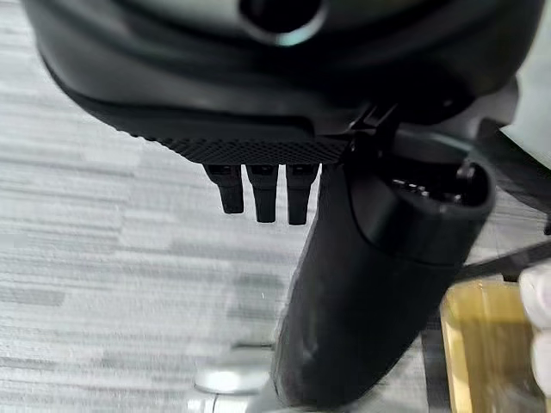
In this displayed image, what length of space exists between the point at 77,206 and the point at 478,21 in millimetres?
681

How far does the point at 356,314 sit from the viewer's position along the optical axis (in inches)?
2.96

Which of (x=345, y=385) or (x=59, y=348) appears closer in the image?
(x=345, y=385)

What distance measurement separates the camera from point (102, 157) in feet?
1.908

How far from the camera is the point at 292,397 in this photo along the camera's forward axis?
0.355 feet

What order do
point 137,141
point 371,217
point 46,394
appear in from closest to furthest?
point 371,217 < point 46,394 < point 137,141

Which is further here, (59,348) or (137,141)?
(137,141)

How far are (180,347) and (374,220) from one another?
54.0 centimetres

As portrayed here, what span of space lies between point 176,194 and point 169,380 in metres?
0.361

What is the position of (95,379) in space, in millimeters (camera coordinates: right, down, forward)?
(-337, 290, 461)

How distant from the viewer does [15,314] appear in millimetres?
472

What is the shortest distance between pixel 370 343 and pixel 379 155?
0.056 m

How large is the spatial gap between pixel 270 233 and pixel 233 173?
1.483ft

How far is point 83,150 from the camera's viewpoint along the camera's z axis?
1.907ft

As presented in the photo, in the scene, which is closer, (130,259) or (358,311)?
(358,311)

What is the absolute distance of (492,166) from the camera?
708 millimetres

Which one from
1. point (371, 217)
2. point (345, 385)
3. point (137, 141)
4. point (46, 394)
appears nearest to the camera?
point (371, 217)

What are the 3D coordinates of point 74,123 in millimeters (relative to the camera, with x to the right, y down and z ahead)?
(-481, -205, 598)

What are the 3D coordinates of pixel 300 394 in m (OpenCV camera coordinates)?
(0.005, 0.071, 0.104)

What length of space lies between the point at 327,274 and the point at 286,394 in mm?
67

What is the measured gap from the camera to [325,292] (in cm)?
8.0

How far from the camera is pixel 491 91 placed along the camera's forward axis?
0.183 feet

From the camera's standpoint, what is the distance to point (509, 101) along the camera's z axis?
0.062 metres
